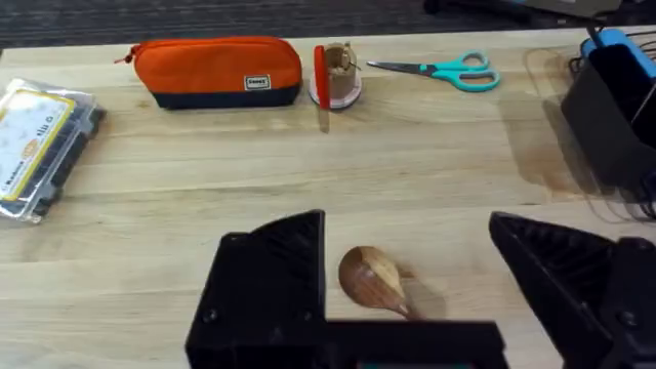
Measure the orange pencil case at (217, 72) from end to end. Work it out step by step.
Physical size ≈ 23.2 cm
Edges: (137, 75), (302, 70)
Size in the image = sqrt((302 - 137)^2 + (75 - 70)^2) = 165 px
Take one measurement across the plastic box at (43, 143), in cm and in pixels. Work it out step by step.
Physical size ≈ 19.8 cm
Edges: (26, 221), (56, 86)
Size in the image = sqrt((56 - 26)^2 + (221 - 86)^2) = 138 px
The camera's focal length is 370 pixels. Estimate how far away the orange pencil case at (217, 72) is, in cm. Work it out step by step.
Depth = focal length * physical size / size in the image = 370 * 23.2 / 165 = 52.0 cm
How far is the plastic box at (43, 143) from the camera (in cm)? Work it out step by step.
Depth = focal length * physical size / size in the image = 370 * 19.8 / 138 = 53.1 cm
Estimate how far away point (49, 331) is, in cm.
44.7
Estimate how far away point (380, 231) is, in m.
0.50
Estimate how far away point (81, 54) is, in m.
0.61
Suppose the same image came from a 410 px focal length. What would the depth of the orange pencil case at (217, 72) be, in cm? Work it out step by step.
Depth = focal length * physical size / size in the image = 410 * 23.2 / 165 = 57.6 cm
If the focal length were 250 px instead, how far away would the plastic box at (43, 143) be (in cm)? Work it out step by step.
Depth = focal length * physical size / size in the image = 250 * 19.8 / 138 = 35.9 cm
